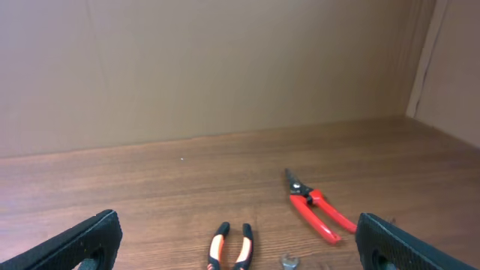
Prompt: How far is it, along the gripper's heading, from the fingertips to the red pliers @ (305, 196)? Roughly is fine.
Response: 24 centimeters

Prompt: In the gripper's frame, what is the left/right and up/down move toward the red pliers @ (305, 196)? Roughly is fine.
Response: Right 11 centimeters / down 18 centimeters

